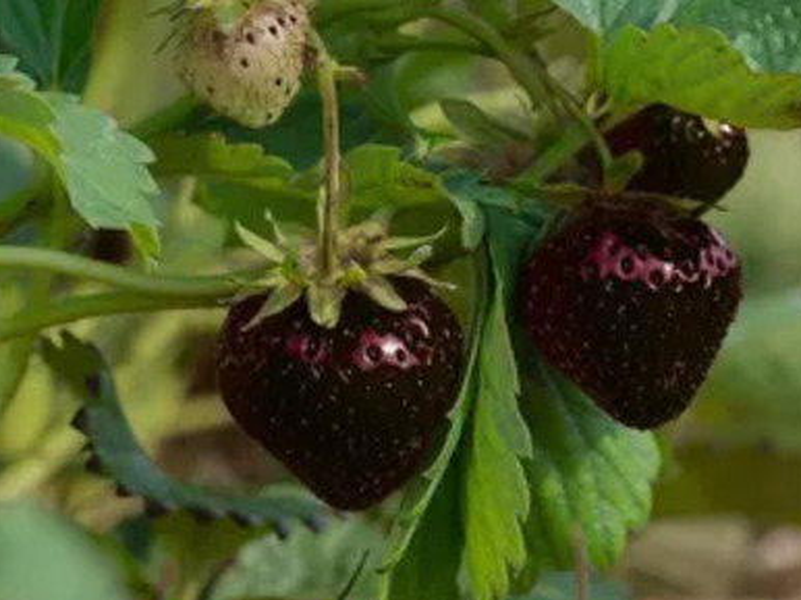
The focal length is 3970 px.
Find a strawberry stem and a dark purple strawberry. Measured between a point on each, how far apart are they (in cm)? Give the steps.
Strawberry stem: pixel (330, 165), depth ≈ 49.2 cm
Dark purple strawberry: pixel (345, 389), depth ≈ 50.1 cm
Offset in the image plane ≈ 2.8 cm
Depth offset = 50.1 − 49.2 = 0.9 cm
Total distance = √(offset in the image plane² + depth offset²) = √(2.8² + 0.9²) = 2.9 cm
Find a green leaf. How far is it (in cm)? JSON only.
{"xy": [459, 488], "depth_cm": 51.6}
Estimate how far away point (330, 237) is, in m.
0.497
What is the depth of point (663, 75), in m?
0.502
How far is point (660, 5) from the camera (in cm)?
51.6
